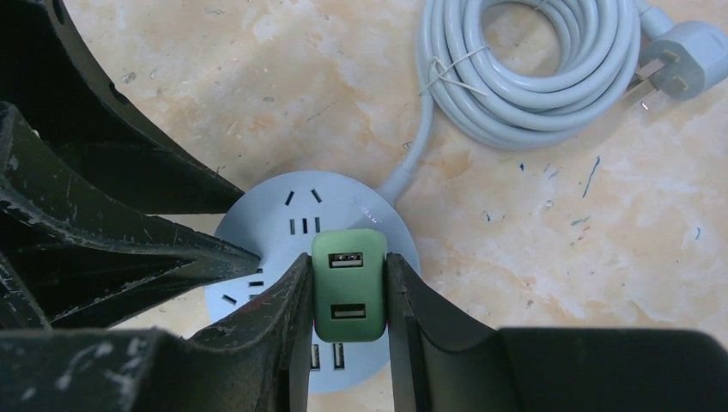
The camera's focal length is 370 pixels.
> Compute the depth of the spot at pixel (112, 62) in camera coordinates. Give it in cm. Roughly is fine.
22 centimetres.
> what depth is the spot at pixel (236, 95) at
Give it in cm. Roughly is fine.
21 centimetres.
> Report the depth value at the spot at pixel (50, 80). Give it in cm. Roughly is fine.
11 centimetres.
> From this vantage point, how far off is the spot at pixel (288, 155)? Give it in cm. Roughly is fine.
21 centimetres.
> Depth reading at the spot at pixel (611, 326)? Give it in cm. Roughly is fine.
20 centimetres.
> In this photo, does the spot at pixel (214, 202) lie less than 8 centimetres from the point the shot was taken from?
Nope.
